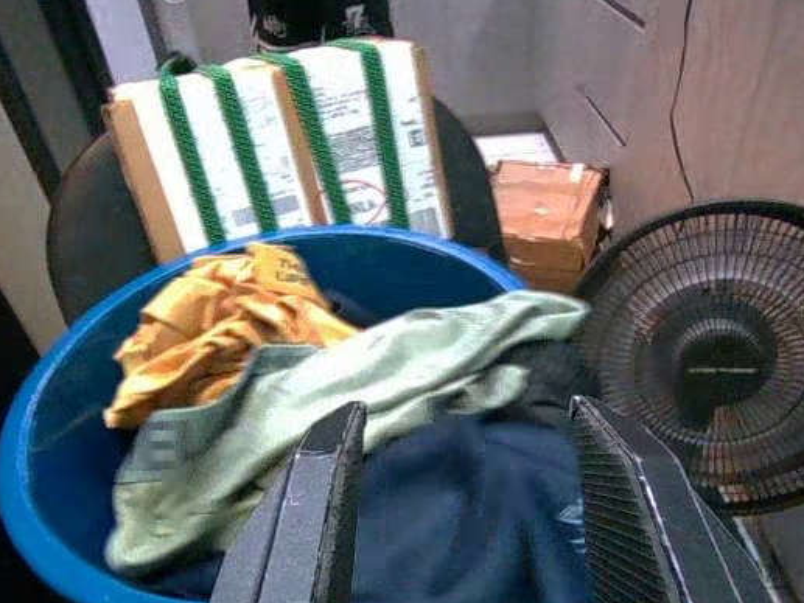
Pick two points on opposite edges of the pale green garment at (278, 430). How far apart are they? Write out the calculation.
True size ~ 24.9 cm
Endpoints: (115, 515), (546, 292)
Size in the image = sqrt((546 - 115)**2 + (515 - 292)**2) = 485 px
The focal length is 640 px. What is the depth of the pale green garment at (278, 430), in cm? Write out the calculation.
Depth = focal length * true size / size in the image = 640 * 24.9 / 485 = 32.9 cm
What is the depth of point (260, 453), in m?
0.30
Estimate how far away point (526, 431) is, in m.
0.29
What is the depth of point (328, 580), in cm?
7.4
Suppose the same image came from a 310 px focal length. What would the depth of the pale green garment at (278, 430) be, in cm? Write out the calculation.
Depth = focal length * true size / size in the image = 310 * 24.9 / 485 = 15.9 cm
